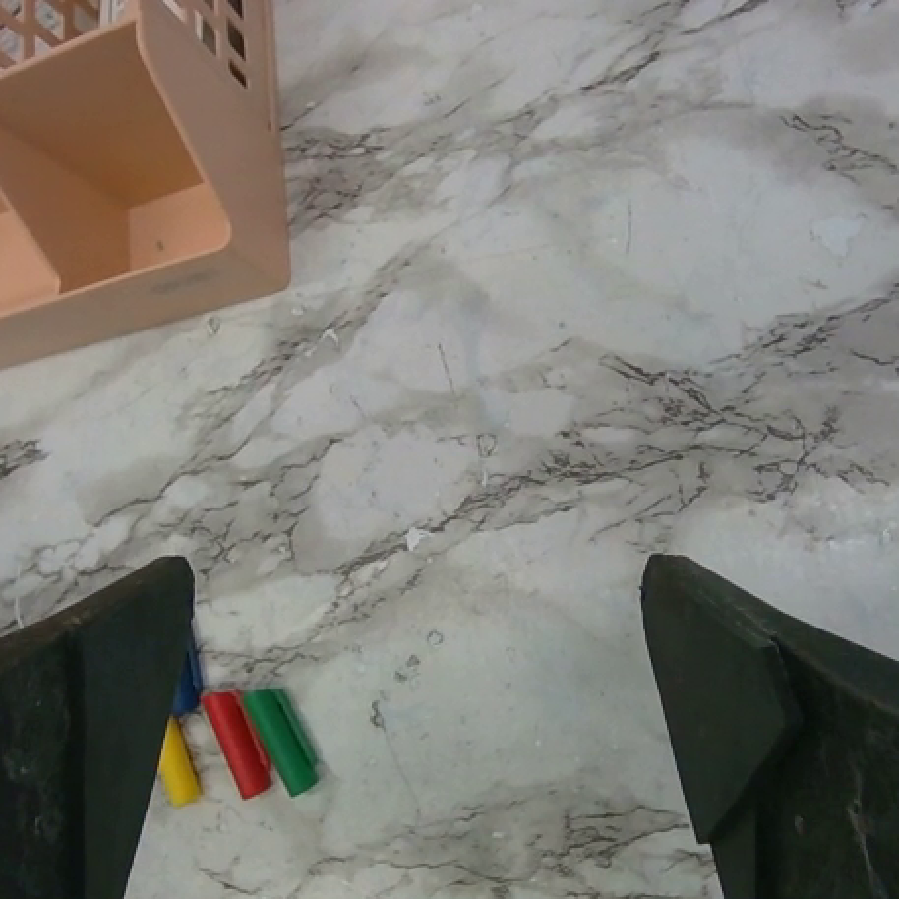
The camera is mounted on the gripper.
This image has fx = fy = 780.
- The yellow cap at (179, 778) or the green cap at (272, 713): which is closer to the fingertips of the gripper?
A) the green cap B) the yellow cap
- A
- What's the sideways direction that gets the gripper clear of the red cap at (240, 746)?
A) left B) right
- B
- Is it true that advancing the gripper 60 millimeters would make its fingertips undershoot the red cap at (240, 746)?
A) Yes B) No
- B
